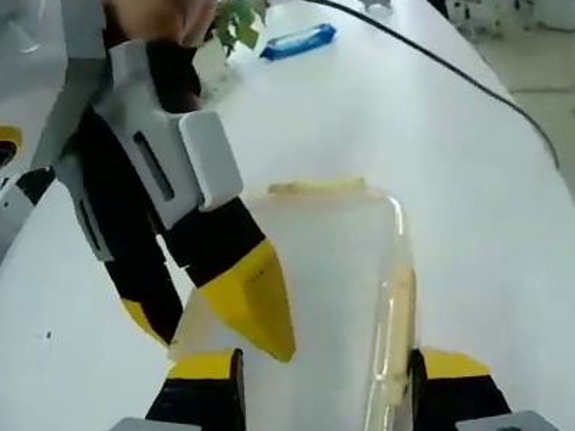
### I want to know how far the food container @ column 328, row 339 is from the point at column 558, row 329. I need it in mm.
158 millimeters.

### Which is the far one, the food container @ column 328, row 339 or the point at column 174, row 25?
The food container @ column 328, row 339.

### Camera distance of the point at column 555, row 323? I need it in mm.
129 millimeters.

